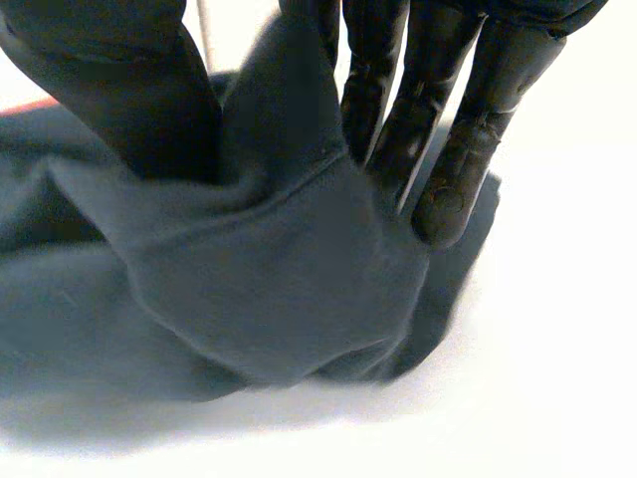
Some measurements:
distance from camera to point (375, 68) in cm?
=> 12.7 cm.
am i right that point (219, 30) is further from camera than point (447, 224)
Write 1 for yes and 0 for no.
=> 1
Please compute the straight-line distance between point (219, 30) and point (358, 94). Use cm.
=> 79.1 cm.
As seen in the photo, which lies farther from the camera: point (358, 94) or point (524, 207)?
=> Point (524, 207).
How far does point (626, 180) lie from the point of view of this shot in cm?
=> 34.4 cm.
Are the camera and point (462, 186) less than 8 cm apart? Write 1 for yes and 0 for no.
=> 0
Any idea how far point (626, 180) is from point (447, 224) in cm?
=> 33.5 cm.
